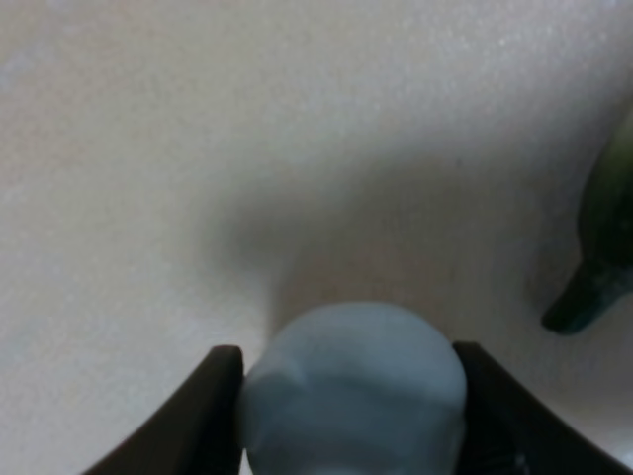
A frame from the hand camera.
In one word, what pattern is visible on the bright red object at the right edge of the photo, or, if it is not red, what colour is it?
Green
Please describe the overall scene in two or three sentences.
The photo looks onto a pale beige surface with soft shadows across it. A smooth, rounded, greyish object sits at the bottom between dark gripper fingers, and part of a dark green object is visible at the right edge. The image is somewhat blurred.
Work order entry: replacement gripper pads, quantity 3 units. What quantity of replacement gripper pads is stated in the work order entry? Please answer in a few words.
3 units
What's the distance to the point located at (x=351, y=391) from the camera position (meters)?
0.097
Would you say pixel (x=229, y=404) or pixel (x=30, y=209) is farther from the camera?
pixel (x=30, y=209)
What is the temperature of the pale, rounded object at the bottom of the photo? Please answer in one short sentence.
The temperature of that object cannot be determined from the photo.
